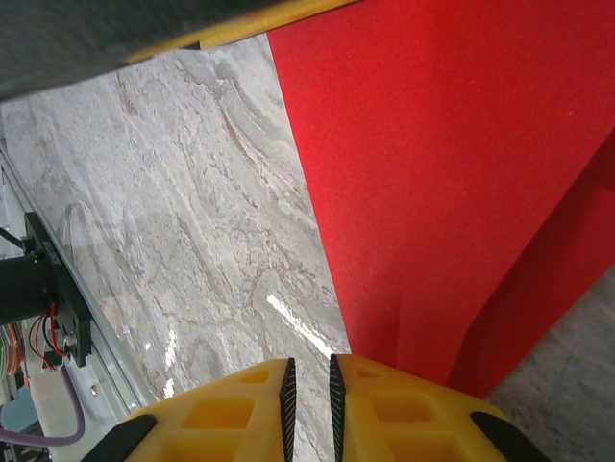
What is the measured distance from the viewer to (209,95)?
13.4 cm

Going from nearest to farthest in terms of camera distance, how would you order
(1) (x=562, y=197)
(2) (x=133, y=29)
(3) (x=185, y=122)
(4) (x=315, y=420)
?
(2) (x=133, y=29), (1) (x=562, y=197), (4) (x=315, y=420), (3) (x=185, y=122)

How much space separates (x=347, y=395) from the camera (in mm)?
70

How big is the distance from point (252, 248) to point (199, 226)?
36 millimetres

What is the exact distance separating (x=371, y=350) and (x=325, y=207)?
0.129 feet

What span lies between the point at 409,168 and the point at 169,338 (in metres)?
0.167

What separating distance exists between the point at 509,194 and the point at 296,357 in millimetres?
84

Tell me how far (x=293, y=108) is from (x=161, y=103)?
0.279 ft

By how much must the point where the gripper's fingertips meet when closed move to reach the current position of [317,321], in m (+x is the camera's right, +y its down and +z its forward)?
(0.002, -0.008, 0.019)

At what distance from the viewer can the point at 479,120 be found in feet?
0.227

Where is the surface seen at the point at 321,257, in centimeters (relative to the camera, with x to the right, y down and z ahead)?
(0.4, 0.7, 10.7)

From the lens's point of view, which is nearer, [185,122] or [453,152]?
[453,152]

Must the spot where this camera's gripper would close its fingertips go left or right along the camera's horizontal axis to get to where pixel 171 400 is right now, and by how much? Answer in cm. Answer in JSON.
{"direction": "left", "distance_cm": 2.6}

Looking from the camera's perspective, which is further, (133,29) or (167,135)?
(167,135)

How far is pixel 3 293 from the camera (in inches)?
13.14

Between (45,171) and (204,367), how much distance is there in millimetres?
291

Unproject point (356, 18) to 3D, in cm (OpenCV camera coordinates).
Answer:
(1.1, -4.8, 8.4)

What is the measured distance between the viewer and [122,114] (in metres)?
0.194

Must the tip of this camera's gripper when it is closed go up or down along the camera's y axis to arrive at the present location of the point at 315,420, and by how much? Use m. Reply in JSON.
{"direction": "down", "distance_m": 0.026}

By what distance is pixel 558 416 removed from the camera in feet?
0.227

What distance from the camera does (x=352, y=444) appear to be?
0.205 feet

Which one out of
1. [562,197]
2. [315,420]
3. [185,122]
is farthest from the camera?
[185,122]

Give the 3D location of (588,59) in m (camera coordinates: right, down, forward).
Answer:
(0.042, -0.026, 0.056)

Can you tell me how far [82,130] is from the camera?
0.249 metres

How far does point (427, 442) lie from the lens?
58 mm

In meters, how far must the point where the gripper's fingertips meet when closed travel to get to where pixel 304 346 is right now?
0.026

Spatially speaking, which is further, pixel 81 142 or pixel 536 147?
pixel 81 142
